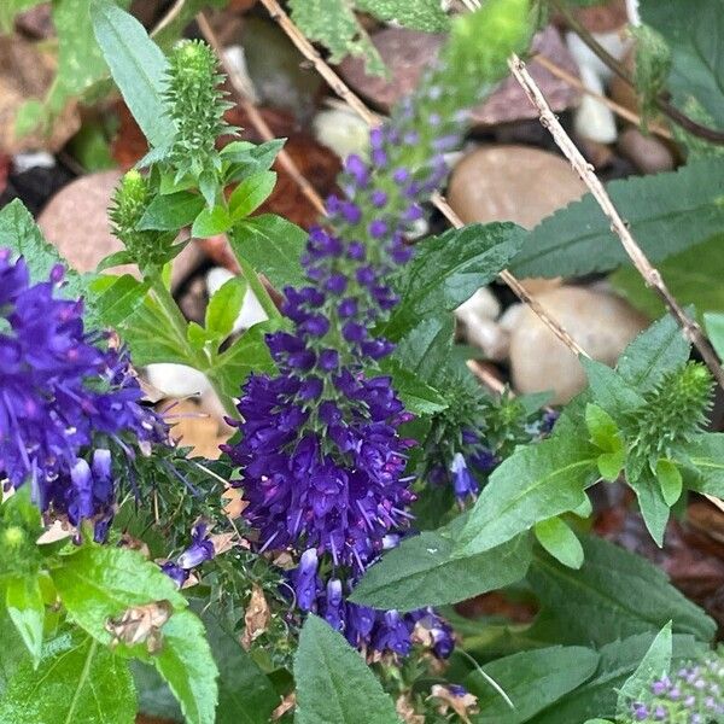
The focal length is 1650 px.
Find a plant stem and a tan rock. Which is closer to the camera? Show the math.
Plant stem: at (184, 342), depth ≈ 36.6 cm
Tan rock: at (582, 325), depth ≈ 46.7 cm
Depths: 36.6 < 46.7
Answer: plant stem
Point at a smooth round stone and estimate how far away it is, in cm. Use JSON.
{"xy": [428, 46], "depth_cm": 51.3}
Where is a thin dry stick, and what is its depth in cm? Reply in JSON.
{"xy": [257, 116], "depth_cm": 49.3}
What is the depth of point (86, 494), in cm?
30.6
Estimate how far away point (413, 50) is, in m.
0.513
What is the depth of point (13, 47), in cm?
51.2
